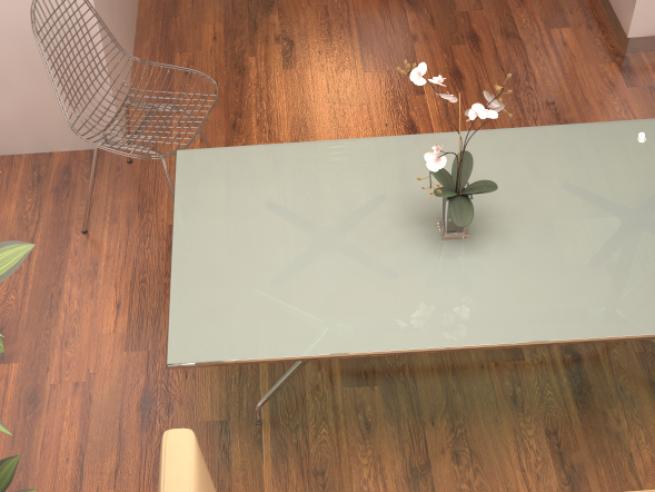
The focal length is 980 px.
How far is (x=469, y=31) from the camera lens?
4825mm

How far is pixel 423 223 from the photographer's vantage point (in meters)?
3.02

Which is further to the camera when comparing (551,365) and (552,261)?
(551,365)

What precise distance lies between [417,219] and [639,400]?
961mm

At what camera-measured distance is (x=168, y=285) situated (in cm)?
363

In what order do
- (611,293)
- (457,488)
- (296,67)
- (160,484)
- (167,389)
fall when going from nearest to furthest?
(160,484)
(611,293)
(457,488)
(167,389)
(296,67)

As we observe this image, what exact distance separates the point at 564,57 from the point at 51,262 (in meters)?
2.49

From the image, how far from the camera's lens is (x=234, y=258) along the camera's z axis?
9.59 feet

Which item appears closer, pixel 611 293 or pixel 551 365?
pixel 611 293

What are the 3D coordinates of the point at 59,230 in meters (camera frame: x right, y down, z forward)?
(-1.06, -0.06, 3.86)

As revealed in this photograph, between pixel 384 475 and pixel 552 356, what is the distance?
0.76 m

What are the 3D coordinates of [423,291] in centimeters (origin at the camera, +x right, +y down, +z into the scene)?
(27, 13, 282)

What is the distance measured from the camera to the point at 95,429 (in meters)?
3.16

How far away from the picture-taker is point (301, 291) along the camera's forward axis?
9.26ft

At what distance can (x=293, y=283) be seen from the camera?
285 centimetres

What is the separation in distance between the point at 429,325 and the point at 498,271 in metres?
0.30

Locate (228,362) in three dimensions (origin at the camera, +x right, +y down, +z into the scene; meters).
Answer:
(-0.27, 0.31, 2.64)

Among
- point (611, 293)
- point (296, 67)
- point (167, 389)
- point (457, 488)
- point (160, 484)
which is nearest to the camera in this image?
point (160, 484)

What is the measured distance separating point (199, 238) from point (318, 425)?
725 millimetres

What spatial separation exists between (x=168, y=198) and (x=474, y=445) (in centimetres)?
165

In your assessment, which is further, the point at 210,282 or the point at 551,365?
the point at 551,365

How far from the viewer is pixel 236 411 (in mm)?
3204

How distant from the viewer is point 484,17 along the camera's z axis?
492 centimetres
